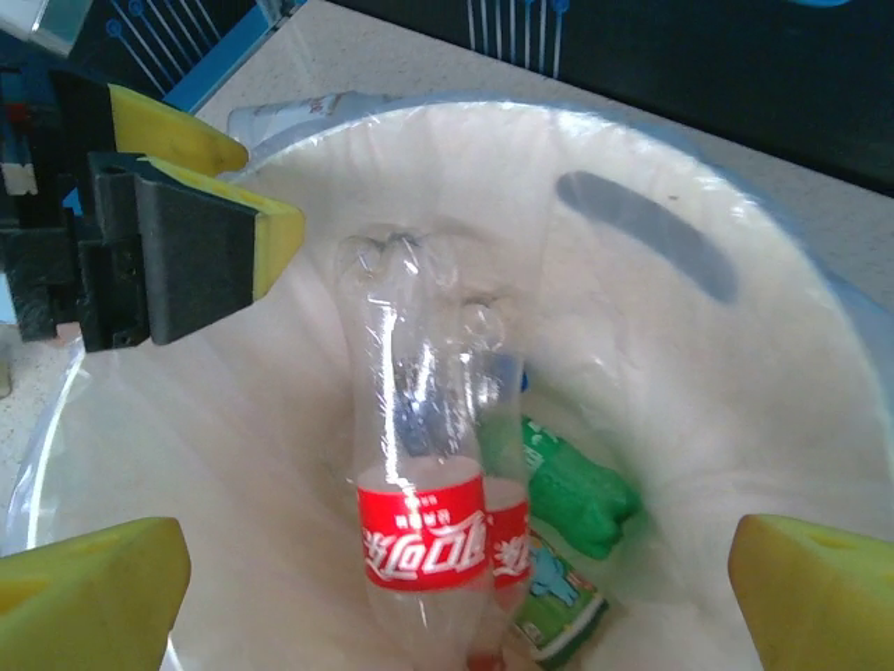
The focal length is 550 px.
If this camera image were flipped horizontally twice, which side of the green bottle at (573, 495) would the red label at (415, 489) be on: right or left? -> left
If the gripper moved sideways into the green bottle at (573, 495), which side of the gripper, left or right, would lead into the contact, as the camera sees it? -> right
